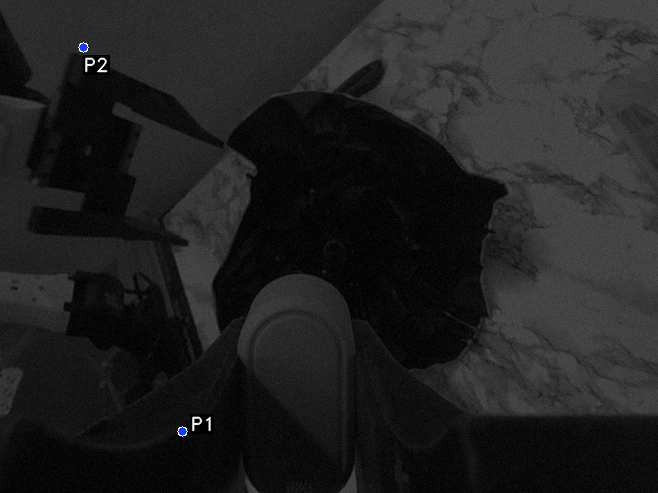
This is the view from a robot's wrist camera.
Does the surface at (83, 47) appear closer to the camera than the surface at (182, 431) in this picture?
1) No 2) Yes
1
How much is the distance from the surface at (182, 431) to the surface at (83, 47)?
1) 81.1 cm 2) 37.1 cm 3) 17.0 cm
1
